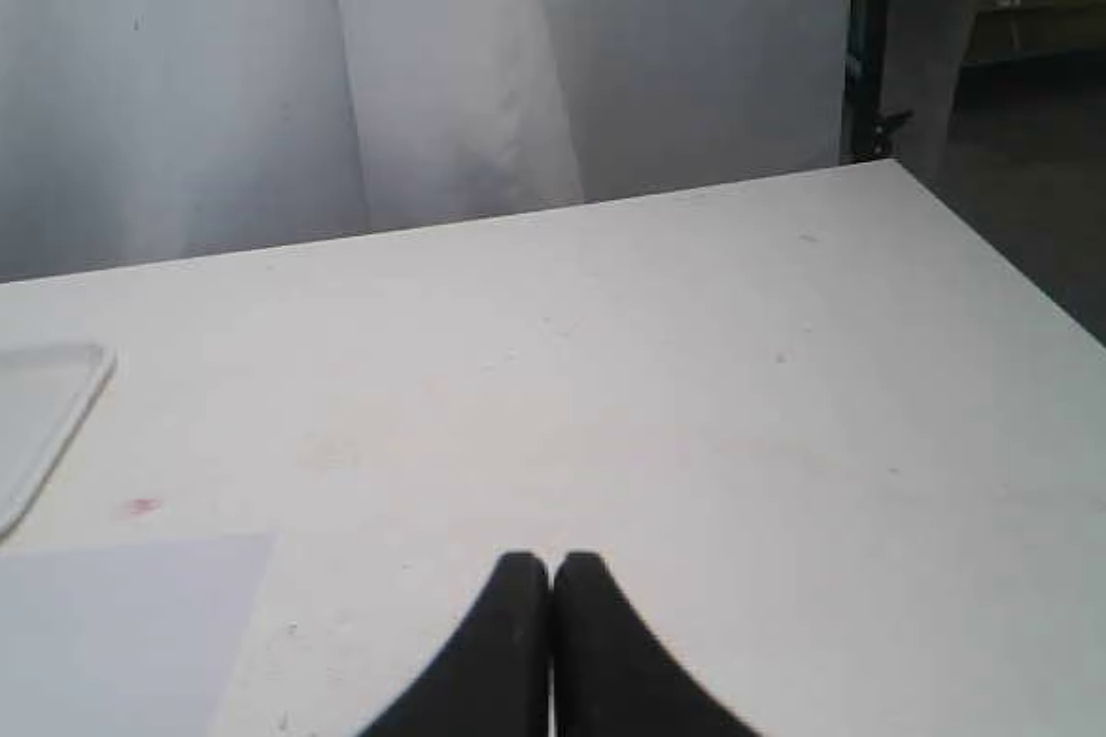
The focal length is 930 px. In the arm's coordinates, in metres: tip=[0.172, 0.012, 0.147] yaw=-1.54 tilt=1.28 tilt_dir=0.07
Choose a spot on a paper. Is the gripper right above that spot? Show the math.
Paper: pixel (67, 700)
Spot straight below the gripper: below the image
Offset right in the image ≈ -0.190 m
Offset up in the image ≈ 0.135 m
Image right, in the arm's axes = (cos(yaw), sin(yaw)) = (cos(-1.54), sin(-1.54)) = (0.031, -1.000)
Image up, in the arm's axes = (-sin(yaw), cos(yaw)) = (1.000, 0.031)
Move = offset right * image right + offset up * image up = -0.190 * (0.031, -1.000) + 0.135 * (1.000, 0.031) = (0.129, 0.194) m
Target = tip + move = (0.172, 0.012) + (0.129, 0.194) = (0.301, 0.206) m
Length of the move = sqrt(0.129^2 + 0.194^2) = 0.233 m
Lined up (within 0.02 m)? 0.233 >= 0.02, so no
